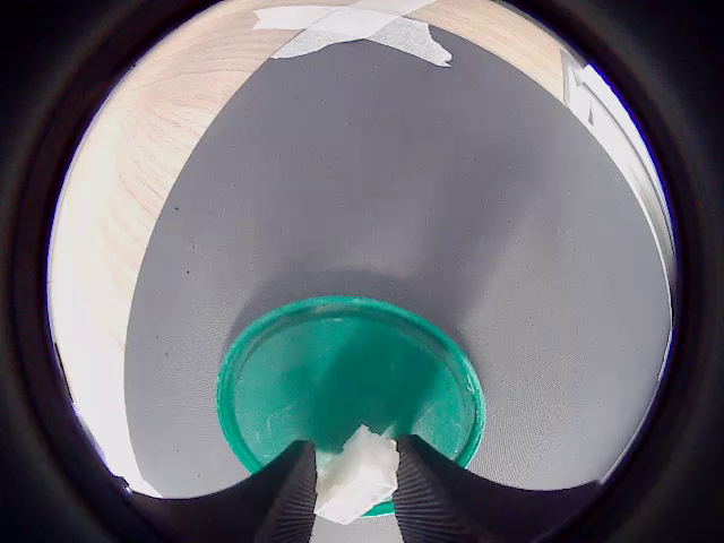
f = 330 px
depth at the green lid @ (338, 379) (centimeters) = 8.8
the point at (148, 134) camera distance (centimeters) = 9.1
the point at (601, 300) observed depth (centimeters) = 8.4
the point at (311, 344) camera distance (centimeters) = 8.8
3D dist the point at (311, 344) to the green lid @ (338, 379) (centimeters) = 1.3
